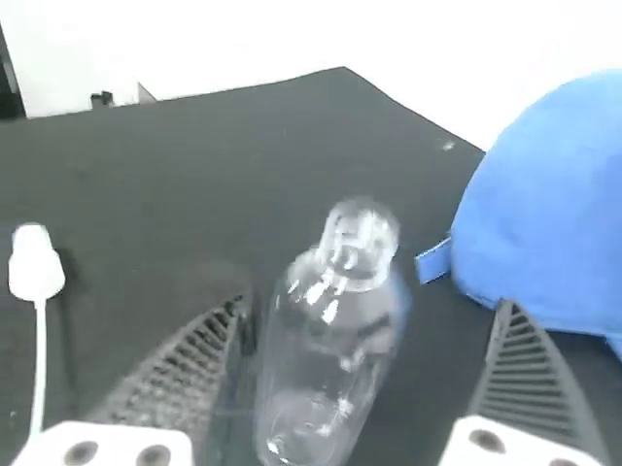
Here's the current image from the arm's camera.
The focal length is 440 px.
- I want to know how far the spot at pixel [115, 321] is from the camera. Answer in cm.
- 20.8 centimeters
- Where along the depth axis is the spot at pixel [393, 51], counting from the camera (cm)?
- 45.6 centimeters
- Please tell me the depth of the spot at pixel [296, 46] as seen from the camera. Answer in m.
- 0.573 meters
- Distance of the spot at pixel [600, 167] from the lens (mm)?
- 191 millimeters
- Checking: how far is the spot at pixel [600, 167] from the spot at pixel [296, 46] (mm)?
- 457 millimeters
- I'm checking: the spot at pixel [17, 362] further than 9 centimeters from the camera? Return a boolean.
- true
